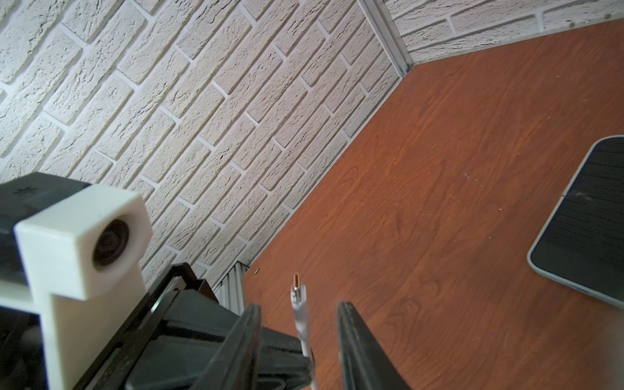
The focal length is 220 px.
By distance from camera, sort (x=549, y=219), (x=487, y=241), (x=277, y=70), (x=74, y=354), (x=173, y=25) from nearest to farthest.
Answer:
(x=74, y=354), (x=549, y=219), (x=487, y=241), (x=173, y=25), (x=277, y=70)

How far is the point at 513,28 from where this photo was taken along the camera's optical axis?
400 mm

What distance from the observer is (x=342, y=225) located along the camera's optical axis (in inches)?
17.08

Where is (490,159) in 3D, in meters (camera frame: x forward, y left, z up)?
(0.301, -0.262, 0.041)

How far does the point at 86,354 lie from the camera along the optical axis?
9.6 centimetres

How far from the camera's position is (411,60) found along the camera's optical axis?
0.613m

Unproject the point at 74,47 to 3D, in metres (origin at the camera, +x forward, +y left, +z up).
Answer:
(0.403, 0.420, 0.248)

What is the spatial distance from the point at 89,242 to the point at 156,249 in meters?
0.593

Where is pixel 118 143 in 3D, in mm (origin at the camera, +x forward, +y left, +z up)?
(471, 394, 96)

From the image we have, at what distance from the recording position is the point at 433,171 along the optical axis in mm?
355

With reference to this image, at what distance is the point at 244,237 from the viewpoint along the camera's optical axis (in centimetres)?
63.9

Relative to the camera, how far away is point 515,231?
23.6 cm

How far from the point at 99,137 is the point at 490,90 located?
0.748 m

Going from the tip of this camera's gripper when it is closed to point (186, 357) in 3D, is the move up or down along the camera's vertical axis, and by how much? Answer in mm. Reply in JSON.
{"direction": "down", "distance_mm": 22}

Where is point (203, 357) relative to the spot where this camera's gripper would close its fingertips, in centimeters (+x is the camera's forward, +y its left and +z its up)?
(0.8, 4.7, -2.3)

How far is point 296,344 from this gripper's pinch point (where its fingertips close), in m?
0.030

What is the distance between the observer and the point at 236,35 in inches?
19.14

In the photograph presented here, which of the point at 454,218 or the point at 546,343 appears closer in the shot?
the point at 546,343

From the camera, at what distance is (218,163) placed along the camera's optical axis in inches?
21.80

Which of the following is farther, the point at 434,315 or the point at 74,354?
the point at 434,315

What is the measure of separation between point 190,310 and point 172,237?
52.9cm

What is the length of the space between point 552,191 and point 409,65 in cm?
51.2

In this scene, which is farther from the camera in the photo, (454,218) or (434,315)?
(454,218)

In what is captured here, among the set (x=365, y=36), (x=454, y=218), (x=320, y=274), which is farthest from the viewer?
(x=365, y=36)

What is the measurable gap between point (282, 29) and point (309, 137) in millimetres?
243

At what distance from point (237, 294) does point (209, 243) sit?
155 mm

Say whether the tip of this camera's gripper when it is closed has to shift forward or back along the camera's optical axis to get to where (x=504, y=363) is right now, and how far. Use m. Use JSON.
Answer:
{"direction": "forward", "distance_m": 0.094}
